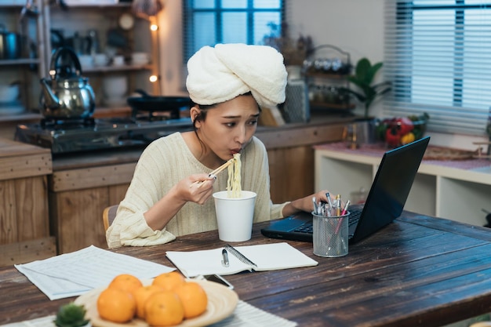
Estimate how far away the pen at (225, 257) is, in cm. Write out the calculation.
Edge pixels: (223, 248), (226, 266)
Physical span parallel to the image plane ≈ 4.4 cm
Span in the image = √((226 − 223)² + (266 − 248)²) = 18 px
Focal length ≈ 730 px
Depth = focal length × physical span ÷ span in the image = 730 × 4.4 ÷ 18 = 178.4 cm
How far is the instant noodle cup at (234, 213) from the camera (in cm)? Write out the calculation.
Edge pixels: (241, 191), (241, 242)
Physical span parallel to the image plane ≈ 14.1 cm
Span in the image = 242 − 191 = 51 px
Depth = focal length × physical span ÷ span in the image = 730 × 14.1 ÷ 51 = 201.8 cm
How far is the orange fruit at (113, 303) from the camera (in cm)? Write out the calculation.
Edge pixels: (96, 305), (135, 305)
Physical span parallel to the image plane ≈ 7.0 cm
Span in the image = 135 − 96 = 39 px
Depth = focal length × physical span ÷ span in the image = 730 × 7.0 ÷ 39 = 131.0 cm
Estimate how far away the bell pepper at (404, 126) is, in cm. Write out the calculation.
Edge pixels: (401, 117), (406, 133)
Physical span parallel to the image plane ≈ 9.0 cm
Span in the image = √((406 − 401)² + (133 − 117)²) = 17 px
Depth = focal length × physical span ÷ span in the image = 730 × 9.0 ÷ 17 = 386.5 cm
